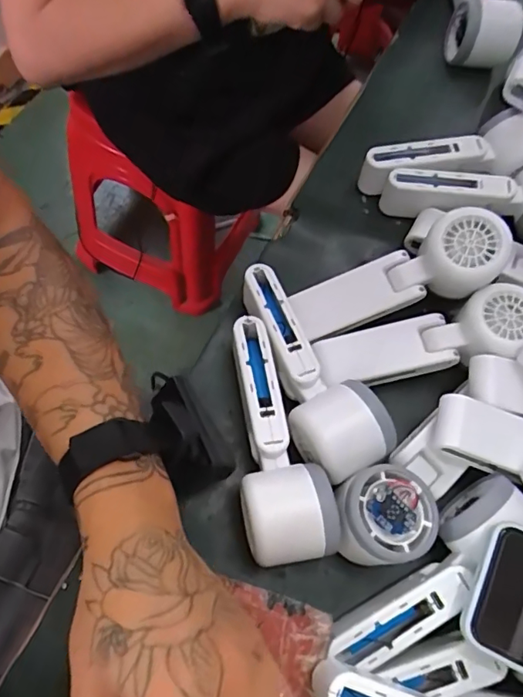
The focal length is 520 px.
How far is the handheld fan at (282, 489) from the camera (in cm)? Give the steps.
Endpoints: (250, 315), (300, 562)
Real size ≈ 17.5 cm
Size in pixels = √((300 − 250)² + (562 − 315)²) = 252 px
Distance = focal length × real size / size in pixels = 520 × 17.5 / 252 = 36.1 cm
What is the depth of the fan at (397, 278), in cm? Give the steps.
Endpoints: (305, 335), (508, 227)
Real size ≈ 17.5 cm
Size in pixels = √((508 − 305)² + (335 − 227)²) = 230 px
Distance = focal length × real size / size in pixels = 520 × 17.5 / 230 = 39.6 cm
